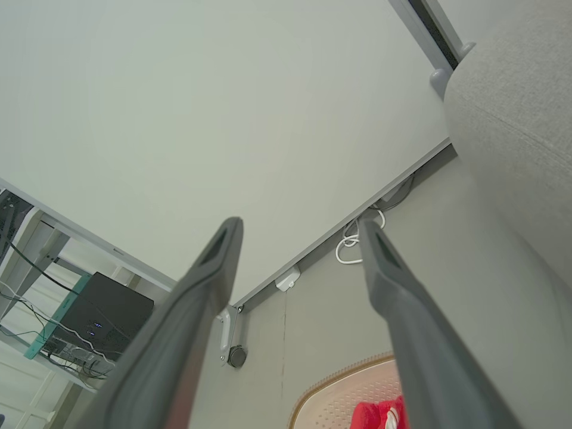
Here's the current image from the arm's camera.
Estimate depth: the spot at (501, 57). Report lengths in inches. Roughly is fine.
12 in from the camera.

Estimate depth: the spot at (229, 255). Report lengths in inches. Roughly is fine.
4 in from the camera.

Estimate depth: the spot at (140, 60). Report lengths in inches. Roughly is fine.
24 in from the camera.

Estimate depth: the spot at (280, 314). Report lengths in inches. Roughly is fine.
37 in from the camera.

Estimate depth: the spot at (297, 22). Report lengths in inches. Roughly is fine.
23 in from the camera.

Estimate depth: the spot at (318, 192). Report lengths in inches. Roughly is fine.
31 in from the camera.

